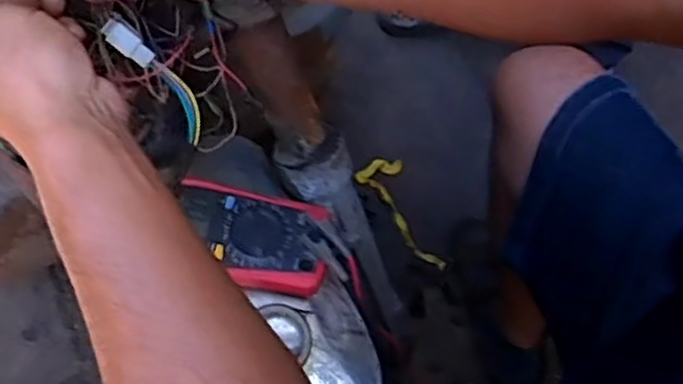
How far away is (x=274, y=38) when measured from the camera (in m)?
0.530

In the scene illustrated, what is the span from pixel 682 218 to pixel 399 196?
2.000 ft

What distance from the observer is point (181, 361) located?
0.294m

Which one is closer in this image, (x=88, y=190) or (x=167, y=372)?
(x=167, y=372)

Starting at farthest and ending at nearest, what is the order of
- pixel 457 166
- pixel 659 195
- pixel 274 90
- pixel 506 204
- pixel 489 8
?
pixel 457 166 → pixel 506 204 → pixel 659 195 → pixel 274 90 → pixel 489 8

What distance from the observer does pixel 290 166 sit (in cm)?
59.8

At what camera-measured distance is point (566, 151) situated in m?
0.674

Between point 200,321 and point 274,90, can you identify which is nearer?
point 200,321

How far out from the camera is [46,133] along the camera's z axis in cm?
33.7

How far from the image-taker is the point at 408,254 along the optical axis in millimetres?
1134

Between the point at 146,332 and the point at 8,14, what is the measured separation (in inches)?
6.97

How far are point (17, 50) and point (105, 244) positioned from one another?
10.9cm

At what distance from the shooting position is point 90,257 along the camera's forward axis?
32.0 centimetres

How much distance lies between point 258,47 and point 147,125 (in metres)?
0.105

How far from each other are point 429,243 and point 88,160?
971 millimetres

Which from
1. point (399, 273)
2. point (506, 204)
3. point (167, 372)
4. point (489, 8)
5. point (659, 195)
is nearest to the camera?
point (167, 372)

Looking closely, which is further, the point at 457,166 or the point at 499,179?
the point at 457,166

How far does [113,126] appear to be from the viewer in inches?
14.01

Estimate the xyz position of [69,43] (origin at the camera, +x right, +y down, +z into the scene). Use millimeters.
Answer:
(-137, -75, 356)

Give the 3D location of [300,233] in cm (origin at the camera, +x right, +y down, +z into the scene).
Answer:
(-3.1, 3.2, 53.2)

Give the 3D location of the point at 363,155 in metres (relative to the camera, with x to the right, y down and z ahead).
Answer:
(0.039, -0.064, 1.243)

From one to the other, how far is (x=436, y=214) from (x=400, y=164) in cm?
10.6

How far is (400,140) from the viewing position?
4.098 ft
